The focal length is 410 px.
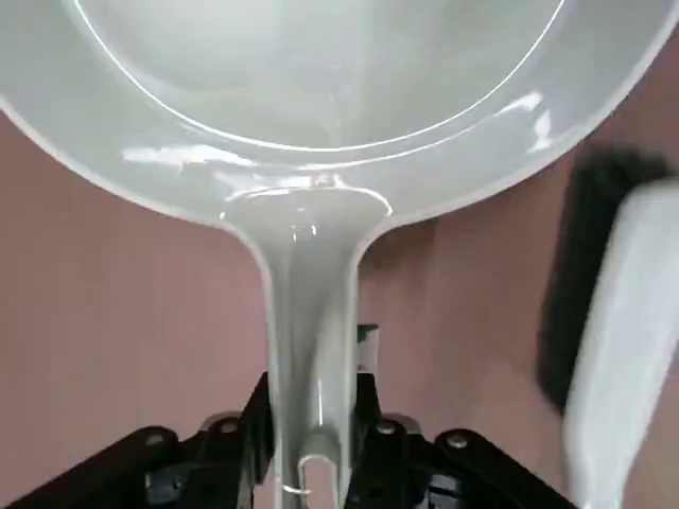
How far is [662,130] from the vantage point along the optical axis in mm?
190

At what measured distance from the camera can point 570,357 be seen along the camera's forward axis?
245mm

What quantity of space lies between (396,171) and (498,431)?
20.9cm

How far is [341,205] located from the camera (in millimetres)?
148

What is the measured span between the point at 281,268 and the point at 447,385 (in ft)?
0.563

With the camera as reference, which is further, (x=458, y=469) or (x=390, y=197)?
(x=390, y=197)

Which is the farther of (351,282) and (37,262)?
(37,262)

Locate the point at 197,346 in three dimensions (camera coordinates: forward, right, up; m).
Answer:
(0.263, -0.092, -0.055)

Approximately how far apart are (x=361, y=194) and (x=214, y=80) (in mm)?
77

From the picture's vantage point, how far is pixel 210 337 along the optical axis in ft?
0.851

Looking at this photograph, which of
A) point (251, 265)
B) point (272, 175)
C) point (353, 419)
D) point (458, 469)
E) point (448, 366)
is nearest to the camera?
point (458, 469)

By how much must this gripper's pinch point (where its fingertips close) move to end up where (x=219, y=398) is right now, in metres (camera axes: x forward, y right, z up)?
(0.124, -0.075, -0.044)

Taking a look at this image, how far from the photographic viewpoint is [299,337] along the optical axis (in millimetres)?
137

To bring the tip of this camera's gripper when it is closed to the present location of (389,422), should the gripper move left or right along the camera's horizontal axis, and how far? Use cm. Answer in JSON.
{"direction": "right", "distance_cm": 2.1}

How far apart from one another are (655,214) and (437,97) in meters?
0.093

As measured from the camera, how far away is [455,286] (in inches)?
9.11

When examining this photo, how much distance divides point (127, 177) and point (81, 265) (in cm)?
14.6

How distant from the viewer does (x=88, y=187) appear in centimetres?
22.4

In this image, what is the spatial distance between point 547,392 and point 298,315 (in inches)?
7.85

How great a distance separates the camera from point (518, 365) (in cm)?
25.1

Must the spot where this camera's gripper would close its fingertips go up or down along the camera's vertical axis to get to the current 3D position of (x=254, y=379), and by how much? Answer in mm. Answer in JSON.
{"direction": "down", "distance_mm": 28}

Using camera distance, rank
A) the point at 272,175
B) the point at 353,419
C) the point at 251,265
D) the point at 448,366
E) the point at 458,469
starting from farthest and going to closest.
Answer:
the point at 448,366, the point at 251,265, the point at 272,175, the point at 353,419, the point at 458,469

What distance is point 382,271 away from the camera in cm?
23.1

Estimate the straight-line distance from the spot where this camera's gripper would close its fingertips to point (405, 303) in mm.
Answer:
97

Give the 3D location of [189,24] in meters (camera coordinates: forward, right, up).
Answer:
(0.158, -0.059, 0.091)

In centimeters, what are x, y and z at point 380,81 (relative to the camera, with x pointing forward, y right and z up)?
(16.4, 1.6, 7.2)

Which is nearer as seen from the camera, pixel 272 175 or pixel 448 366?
pixel 272 175
